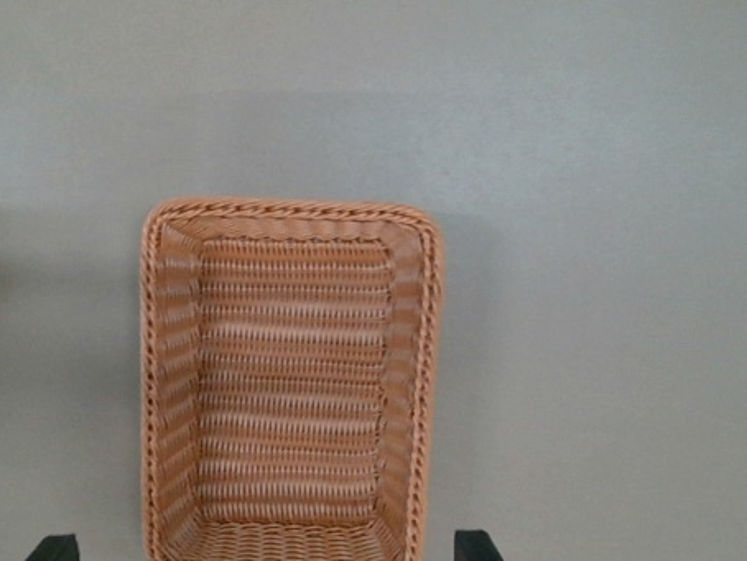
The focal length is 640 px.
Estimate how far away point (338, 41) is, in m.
0.54
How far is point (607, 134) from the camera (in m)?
0.53
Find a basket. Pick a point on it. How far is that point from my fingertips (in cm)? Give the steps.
Where the fingertips would meet: at (268, 543), depth ≈ 16.4 cm
Basket: at (290, 313), depth ≈ 57.8 cm
Forward = object depth - fingertip depth = 57.8 - 16.4 = 41.4 cm
Right of the fingertips ≈ -0.7 cm
Down from the fingertips ≈ -5.8 cm
Total distance = √(forward² + right² + down²) = √(41.4² + (-0.7)² + (-5.8)²) = 41.8 cm
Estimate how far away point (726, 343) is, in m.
0.55
